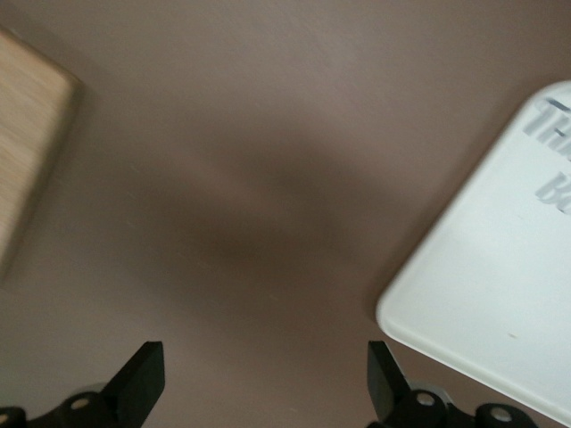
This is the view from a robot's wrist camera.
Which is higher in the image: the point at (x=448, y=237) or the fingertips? The point at (x=448, y=237)
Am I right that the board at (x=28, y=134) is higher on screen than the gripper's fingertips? Yes
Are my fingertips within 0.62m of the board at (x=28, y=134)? Yes
